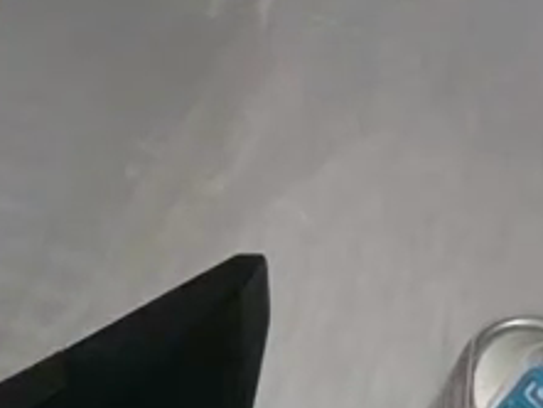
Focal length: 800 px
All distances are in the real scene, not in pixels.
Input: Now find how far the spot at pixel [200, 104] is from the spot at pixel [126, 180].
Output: Straight line: 2.5 in.
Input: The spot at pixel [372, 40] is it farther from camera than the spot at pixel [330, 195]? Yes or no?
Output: yes
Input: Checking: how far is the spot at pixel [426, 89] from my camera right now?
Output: 18.7 in from the camera.
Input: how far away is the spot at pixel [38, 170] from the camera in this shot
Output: It's 16.7 in away.
